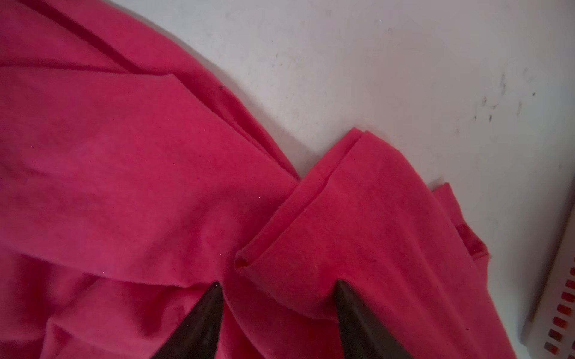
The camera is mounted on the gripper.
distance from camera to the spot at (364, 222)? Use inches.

Maybe 4.3 in.

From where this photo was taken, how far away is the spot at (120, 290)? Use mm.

I'd say 97 mm.

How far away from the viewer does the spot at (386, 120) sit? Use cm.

That's 15.1 cm.

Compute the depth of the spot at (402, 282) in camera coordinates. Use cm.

Estimated at 10.3 cm.

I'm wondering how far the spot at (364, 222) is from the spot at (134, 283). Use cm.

Close to 12.1 cm.

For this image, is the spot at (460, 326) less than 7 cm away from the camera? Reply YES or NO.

NO.

